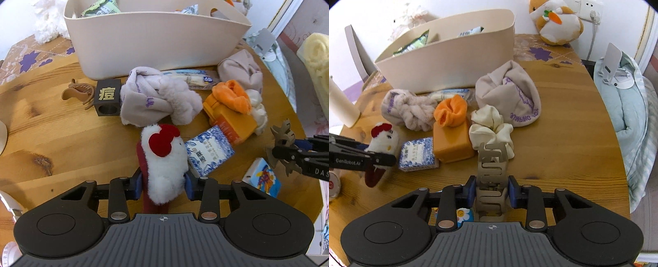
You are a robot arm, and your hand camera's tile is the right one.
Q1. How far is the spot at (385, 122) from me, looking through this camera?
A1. About 279 mm

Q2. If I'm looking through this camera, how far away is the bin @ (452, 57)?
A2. About 208 mm

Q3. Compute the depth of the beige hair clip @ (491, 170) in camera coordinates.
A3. About 122 mm

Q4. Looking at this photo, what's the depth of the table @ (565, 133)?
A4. About 211 mm

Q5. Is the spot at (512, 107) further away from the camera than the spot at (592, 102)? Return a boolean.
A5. False

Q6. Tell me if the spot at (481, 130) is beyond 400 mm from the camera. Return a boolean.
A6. False

